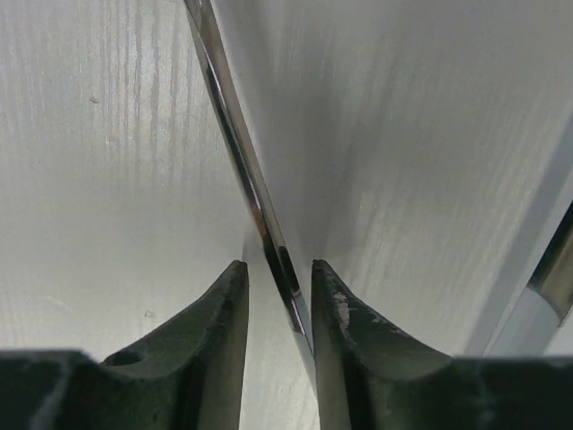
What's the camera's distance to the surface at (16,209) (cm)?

14.6 centimeters.

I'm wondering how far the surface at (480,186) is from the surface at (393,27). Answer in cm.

5.7 centimeters.

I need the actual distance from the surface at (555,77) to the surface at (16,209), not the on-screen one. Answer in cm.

17.3 centimeters.

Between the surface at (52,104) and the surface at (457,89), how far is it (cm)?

12.0 centimeters.

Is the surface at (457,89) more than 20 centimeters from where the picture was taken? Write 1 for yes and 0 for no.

0

